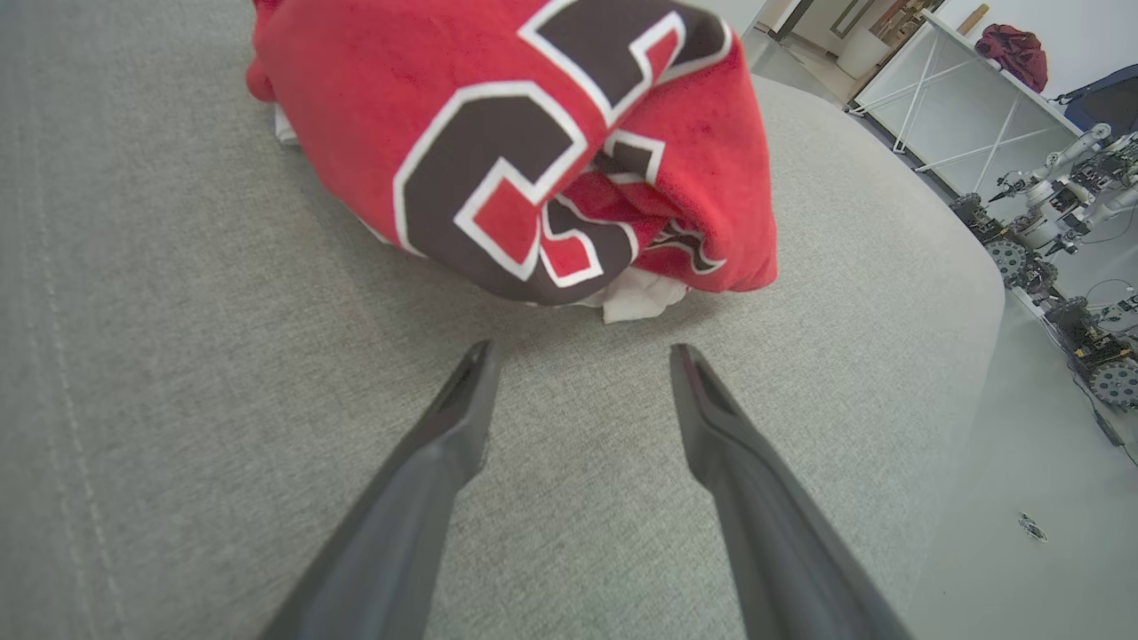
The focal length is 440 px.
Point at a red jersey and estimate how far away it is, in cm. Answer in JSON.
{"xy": [533, 151], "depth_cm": 9.9}
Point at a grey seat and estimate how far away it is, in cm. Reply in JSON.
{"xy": [179, 356], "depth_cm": 12.5}
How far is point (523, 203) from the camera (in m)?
0.10
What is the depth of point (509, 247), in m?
0.10
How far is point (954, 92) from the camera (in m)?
2.83
